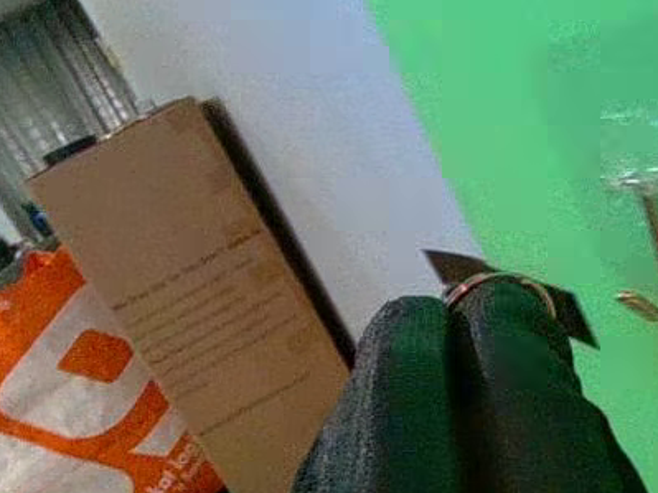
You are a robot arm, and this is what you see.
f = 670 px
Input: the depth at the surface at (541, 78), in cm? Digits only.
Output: 12.1
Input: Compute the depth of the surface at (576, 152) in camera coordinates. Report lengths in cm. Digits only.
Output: 12.1
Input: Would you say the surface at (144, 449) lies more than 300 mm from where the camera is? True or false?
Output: True.
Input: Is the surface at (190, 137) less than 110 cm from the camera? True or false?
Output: True.
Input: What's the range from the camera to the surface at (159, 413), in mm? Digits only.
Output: 704
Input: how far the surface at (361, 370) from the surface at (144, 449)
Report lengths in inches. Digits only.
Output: 26.9
